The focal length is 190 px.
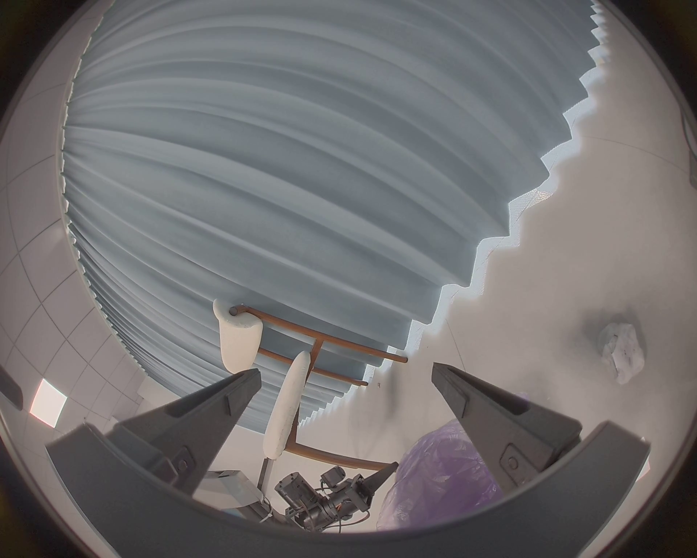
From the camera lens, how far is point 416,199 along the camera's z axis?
0.516 metres

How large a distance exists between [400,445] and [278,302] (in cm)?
70.8

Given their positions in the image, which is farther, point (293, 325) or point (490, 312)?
point (293, 325)

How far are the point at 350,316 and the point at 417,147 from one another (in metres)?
0.598

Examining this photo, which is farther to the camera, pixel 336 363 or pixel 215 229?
pixel 336 363

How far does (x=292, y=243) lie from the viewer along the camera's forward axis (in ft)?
1.858

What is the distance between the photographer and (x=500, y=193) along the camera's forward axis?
461 mm

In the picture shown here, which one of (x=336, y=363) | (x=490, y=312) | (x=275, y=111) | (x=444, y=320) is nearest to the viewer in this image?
(x=275, y=111)

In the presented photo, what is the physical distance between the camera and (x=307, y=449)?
38.8cm

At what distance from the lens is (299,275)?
69.8cm

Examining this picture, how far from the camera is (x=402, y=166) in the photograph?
433 millimetres

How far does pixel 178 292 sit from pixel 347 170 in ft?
3.387

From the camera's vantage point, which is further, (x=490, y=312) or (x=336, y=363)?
(x=336, y=363)

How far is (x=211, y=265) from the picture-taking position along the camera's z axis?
619 mm

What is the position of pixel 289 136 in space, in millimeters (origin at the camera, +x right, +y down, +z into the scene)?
(-164, -395, 435)

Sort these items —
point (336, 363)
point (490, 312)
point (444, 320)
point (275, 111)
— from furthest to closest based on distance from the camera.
point (336, 363), point (444, 320), point (490, 312), point (275, 111)

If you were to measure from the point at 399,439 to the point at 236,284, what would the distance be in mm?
891

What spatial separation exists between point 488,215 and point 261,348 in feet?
3.418

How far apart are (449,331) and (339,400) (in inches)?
38.46

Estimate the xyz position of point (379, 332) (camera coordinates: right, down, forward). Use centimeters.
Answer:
(12.6, 21.7, 75.5)

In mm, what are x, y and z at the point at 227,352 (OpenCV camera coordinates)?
(-553, 330, 739)

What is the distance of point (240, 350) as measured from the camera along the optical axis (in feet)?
2.388

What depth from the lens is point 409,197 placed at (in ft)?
1.697
